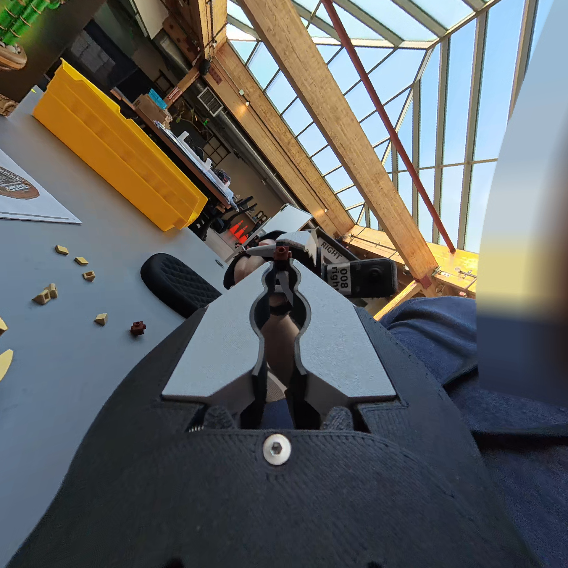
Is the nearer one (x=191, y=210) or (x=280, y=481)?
(x=280, y=481)

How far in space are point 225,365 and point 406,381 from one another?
5.3 centimetres

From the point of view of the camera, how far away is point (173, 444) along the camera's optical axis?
0.168 feet

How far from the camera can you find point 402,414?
6.0cm

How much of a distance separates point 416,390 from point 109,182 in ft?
1.876

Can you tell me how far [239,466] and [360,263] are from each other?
25.9cm

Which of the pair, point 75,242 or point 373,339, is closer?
point 373,339

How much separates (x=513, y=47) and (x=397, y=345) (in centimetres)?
608.6

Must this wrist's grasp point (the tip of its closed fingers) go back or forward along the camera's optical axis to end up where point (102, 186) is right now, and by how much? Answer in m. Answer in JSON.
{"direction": "forward", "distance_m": 0.263}

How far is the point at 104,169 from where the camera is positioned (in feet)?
1.438

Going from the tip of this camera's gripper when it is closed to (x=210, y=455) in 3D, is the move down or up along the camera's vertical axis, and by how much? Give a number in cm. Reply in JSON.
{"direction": "down", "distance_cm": 5.0}

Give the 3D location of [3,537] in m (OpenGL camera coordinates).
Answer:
(-0.105, -0.095, -0.089)

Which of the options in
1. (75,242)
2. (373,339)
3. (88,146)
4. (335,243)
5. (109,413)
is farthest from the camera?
(335,243)

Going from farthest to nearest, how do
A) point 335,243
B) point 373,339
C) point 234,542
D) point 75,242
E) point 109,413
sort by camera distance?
1. point 335,243
2. point 75,242
3. point 373,339
4. point 109,413
5. point 234,542

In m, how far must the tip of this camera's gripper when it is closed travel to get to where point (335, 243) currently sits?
0.751

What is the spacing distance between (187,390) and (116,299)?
0.216m

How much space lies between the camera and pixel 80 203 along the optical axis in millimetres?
312

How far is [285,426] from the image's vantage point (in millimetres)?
243

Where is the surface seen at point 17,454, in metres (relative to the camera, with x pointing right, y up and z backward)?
(-0.120, -0.077, -0.107)

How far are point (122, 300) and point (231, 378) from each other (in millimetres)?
225

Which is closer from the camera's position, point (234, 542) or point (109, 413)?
point (234, 542)

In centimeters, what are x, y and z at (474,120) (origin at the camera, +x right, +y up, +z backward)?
(357.0, 306.1, -446.3)

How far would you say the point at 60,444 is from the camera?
0.121 m

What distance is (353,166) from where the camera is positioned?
4466mm

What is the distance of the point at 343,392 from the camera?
6.5 cm

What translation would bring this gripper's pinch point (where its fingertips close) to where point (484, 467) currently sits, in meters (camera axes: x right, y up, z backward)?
(0.043, -0.053, 0.102)

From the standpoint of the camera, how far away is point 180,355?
0.076 meters
